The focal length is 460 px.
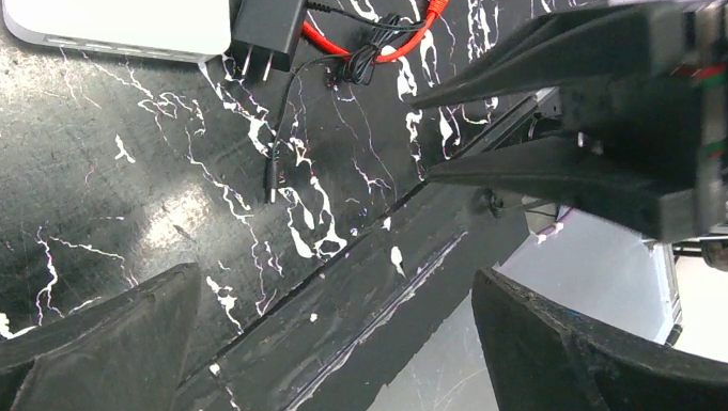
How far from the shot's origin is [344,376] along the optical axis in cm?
34.5

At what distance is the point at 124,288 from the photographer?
243 millimetres

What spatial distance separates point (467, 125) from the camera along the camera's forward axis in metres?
0.436

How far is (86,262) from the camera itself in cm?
23.0

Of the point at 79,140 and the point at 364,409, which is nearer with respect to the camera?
the point at 79,140

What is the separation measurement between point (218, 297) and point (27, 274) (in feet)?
0.332

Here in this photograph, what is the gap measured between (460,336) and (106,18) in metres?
0.375

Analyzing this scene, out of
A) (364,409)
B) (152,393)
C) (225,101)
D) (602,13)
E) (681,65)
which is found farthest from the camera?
(364,409)

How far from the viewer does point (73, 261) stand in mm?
226

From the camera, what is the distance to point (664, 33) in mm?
151

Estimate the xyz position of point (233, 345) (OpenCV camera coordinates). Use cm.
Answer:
(-8.4, 9.0, 29.0)

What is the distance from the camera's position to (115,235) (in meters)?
0.240

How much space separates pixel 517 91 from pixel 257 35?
0.481 ft

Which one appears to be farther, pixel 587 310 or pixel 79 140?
pixel 587 310

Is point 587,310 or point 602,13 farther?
point 587,310

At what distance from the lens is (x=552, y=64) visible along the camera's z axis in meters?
0.188

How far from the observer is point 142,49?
0.232 metres

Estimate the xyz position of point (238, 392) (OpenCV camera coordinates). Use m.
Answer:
(-0.081, 0.121, 0.290)

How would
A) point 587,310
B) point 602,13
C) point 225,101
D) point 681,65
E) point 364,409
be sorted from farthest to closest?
point 587,310, point 364,409, point 225,101, point 602,13, point 681,65

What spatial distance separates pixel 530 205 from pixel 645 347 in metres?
0.444

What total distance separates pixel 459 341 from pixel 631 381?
1.256 ft

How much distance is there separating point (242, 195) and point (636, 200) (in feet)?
0.690

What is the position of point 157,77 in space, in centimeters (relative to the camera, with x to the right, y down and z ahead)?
(-11.5, -7.1, 25.2)
